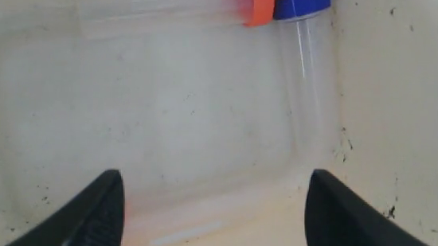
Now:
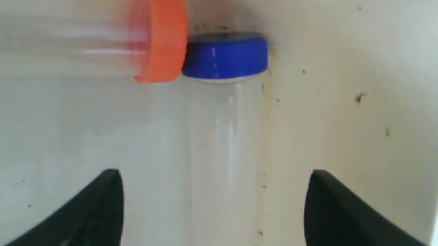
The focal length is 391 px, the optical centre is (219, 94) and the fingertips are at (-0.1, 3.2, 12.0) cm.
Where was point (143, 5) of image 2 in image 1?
out of view
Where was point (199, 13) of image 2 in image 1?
out of view
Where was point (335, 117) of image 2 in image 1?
[381, 30]
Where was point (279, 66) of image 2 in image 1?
[340, 5]
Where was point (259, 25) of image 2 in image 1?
out of view
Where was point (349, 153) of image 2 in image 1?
[393, 51]
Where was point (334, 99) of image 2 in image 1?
[379, 17]
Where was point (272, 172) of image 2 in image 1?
[346, 84]
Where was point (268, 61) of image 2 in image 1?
[331, 1]
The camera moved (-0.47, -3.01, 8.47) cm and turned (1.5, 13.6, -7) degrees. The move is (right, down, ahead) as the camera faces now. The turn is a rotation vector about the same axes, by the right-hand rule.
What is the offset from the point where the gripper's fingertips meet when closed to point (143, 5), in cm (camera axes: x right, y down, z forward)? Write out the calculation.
In image 1: out of view, so can't triangulate
Estimated depth ≈ 13.9 cm
Right of the camera = (x − centre x) × depth / focal length = (143 − 219) × 13.9 / 391 = -2.7 cm
Down from the camera = (y − centre y) × depth / focal length = (5 − 94) × 13.9 / 391 = -3.2 cm
From the fingertips = (right, down, depth) − fingertips = (-2.7, -3.2, 13.9) − (-0.1, 3.2, 12.0) = (-2.6, -6.4, 1.9) cm
Would the fingertips close on that exact spot? no
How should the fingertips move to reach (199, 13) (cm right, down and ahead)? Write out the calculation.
In image 1: out of view, so can't triangulate
Estimated depth ≈ 15.9 cm
Right of the camera = (x − centre x) × depth / focal length = (199 − 219) × 15.9 / 391 = -0.8 cm
Down from the camera = (y − centre y) × depth / focal length = (13 − 94) × 15.9 / 391 = -3.3 cm
From the fingertips = (right, down, depth) − fingertips = (-0.8, -3.3, 15.9) − (-0.1, 3.2, 12.0) = (-0.7, -6.5, 3.9) cm
Would the fingertips close on that exact spot? no
